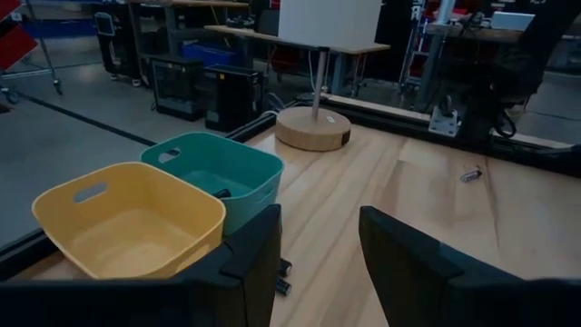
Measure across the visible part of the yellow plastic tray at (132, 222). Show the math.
Actual size ~ 15.7 cm
Edges: (39, 222), (223, 218)
Size in the image = sqrt((223 - 39)**2 + (222 - 218)**2) = 184 px
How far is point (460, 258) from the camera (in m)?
0.065
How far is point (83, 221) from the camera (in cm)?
29.0
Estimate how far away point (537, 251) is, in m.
0.329
